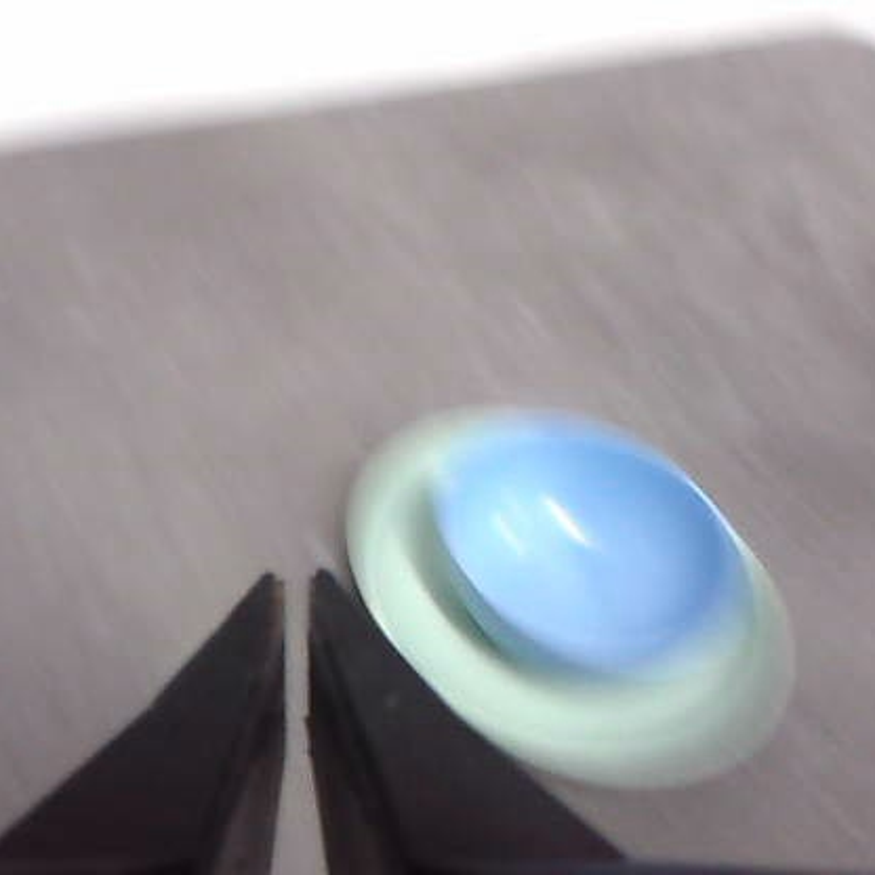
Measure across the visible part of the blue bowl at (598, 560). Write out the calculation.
Real span ~ 12.7 cm
Edge pixels: (462, 598), (692, 483)
Apparent span = sqrt((692 - 462)**2 + (598 - 483)**2) = 257 px
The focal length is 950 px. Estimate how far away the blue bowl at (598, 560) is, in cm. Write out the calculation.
Distance from the camera = focal length * real span / apparent span = 950 * 12.7 / 257 = 46.9 cm
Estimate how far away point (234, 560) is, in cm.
48.6
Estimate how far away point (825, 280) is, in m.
0.713
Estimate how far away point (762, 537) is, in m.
0.518
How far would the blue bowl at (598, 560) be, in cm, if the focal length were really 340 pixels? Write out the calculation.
Distance from the camera = focal length * real span / apparent span = 340 * 12.7 / 257 = 16.8 cm
